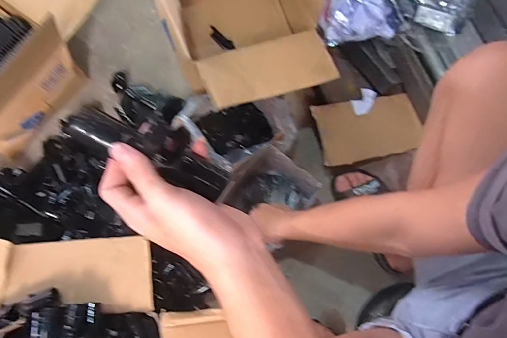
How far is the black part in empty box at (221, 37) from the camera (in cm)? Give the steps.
Endpoints: (209, 27), (235, 49)
Real size ≈ 7.9 cm
Apparent size = sqrt((235 - 209)^2 + (49 - 27)^2) = 34 px
Focal length ≈ 350 px
Distance = focal length * real size / apparent size = 350 * 7.9 / 34 = 81.3 cm
